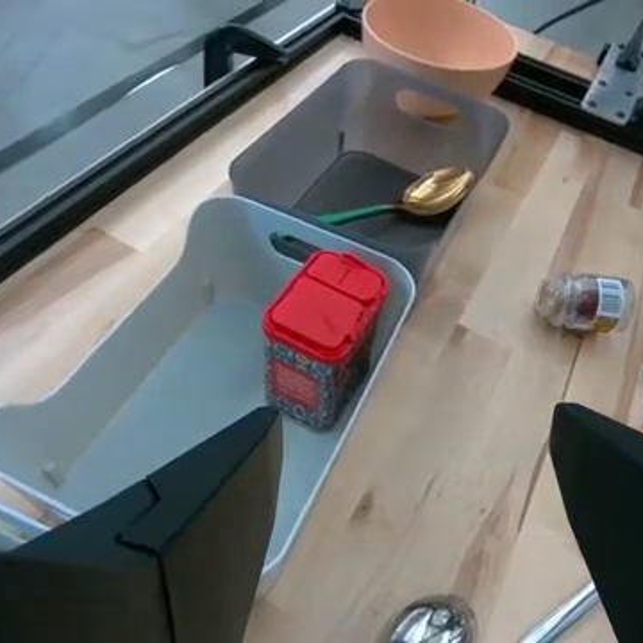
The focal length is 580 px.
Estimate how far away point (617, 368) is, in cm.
41.4
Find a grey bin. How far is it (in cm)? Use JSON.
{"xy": [329, 133], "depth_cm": 48.1}
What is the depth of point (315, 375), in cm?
29.7
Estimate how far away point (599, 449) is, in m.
0.09
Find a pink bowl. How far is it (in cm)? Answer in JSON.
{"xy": [438, 43], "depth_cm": 58.9}
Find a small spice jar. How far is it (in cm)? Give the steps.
Location: (584, 299)
Opposite edges: (536, 303), (633, 303)
Apparent size = 633 - 536 = 97 px
True size: about 6.6 cm
Distance = focal length * true size / apparent size = 580 * 6.6 / 97 = 39.5 cm
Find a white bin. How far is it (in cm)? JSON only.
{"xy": [131, 402], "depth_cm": 33.8}
